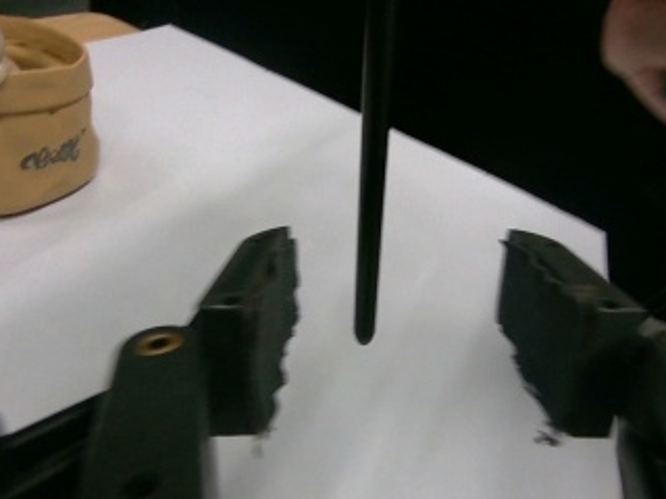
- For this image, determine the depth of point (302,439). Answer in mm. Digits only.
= 200
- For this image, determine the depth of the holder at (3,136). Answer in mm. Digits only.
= 220
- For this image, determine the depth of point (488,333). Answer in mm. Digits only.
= 280
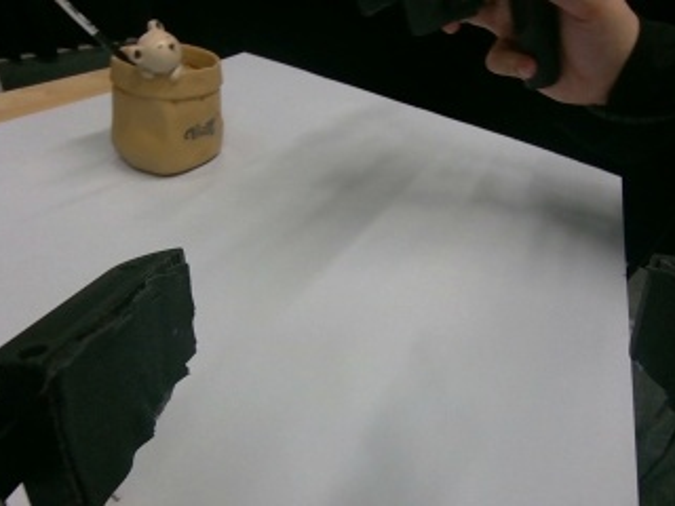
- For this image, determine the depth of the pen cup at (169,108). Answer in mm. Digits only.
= 333
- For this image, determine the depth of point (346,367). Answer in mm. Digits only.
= 242
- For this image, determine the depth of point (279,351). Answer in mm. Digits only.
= 246
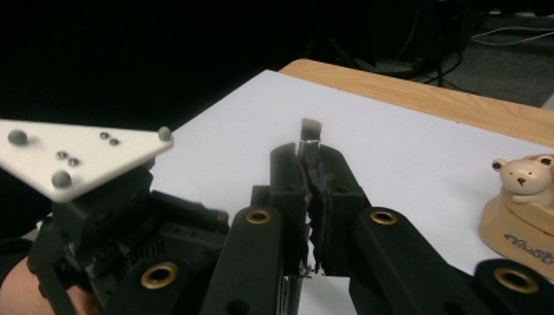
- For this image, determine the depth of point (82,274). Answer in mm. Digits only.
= 150
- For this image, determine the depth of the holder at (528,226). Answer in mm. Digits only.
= 227
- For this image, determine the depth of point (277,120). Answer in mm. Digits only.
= 510
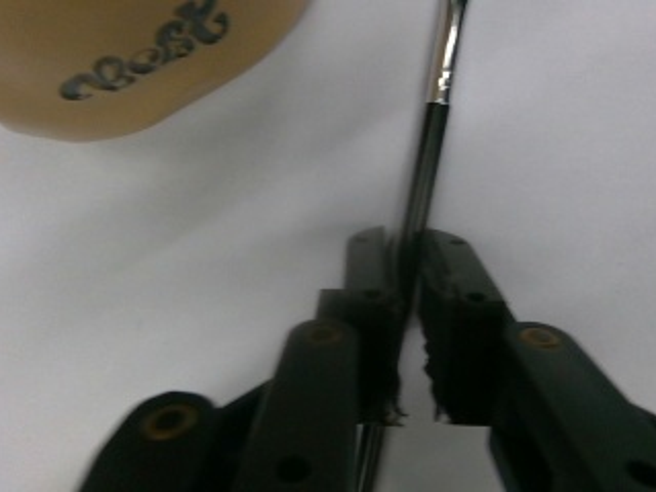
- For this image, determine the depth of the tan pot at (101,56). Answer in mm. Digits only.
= 73
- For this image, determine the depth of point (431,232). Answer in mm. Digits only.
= 103
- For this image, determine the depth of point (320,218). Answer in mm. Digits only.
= 111
